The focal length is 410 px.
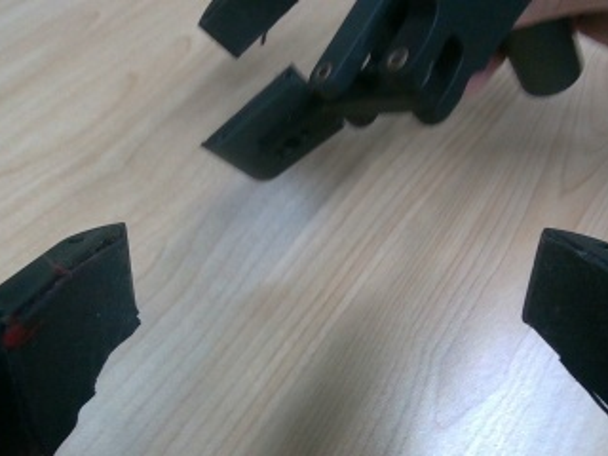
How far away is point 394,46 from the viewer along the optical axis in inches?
3.97

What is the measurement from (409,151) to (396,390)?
0.379 feet

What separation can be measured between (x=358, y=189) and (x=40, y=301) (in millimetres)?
155

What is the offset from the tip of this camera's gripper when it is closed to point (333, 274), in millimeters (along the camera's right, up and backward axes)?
(7, -12, -63)

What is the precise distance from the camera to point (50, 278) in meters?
0.065

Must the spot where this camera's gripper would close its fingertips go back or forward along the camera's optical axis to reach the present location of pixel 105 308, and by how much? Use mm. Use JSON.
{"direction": "back", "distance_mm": 36}

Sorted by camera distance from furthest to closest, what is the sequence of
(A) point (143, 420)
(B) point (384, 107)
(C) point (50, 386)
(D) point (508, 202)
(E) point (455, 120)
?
(E) point (455, 120) → (D) point (508, 202) → (A) point (143, 420) → (B) point (384, 107) → (C) point (50, 386)

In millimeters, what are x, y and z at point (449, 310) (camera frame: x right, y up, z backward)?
(59, -34, -170)

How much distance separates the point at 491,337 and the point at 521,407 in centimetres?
2.6

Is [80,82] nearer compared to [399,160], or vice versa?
[399,160]

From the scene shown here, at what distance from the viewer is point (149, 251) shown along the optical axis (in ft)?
0.586

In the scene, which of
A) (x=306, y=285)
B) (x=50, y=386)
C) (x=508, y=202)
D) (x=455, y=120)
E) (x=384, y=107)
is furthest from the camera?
(x=455, y=120)

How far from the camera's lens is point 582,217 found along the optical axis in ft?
0.636

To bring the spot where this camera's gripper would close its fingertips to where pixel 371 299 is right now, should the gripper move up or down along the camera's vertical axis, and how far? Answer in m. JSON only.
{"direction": "down", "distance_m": 0.022}

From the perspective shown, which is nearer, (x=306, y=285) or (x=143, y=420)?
(x=143, y=420)

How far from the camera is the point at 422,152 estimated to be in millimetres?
210

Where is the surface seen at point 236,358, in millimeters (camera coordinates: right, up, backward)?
(-26, -50, -158)

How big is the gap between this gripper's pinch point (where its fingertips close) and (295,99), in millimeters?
46

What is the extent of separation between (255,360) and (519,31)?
0.536 feet

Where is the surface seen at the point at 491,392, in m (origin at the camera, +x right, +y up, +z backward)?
(0.070, -0.061, -0.155)

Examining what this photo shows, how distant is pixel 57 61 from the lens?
23.6 centimetres

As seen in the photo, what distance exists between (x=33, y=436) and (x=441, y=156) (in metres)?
0.196

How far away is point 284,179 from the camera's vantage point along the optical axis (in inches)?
7.85

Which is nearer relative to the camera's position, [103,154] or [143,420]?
[143,420]

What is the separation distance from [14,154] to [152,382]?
140 mm

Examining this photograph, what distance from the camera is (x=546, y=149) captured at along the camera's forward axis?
21.3 cm

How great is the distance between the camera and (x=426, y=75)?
9.8cm
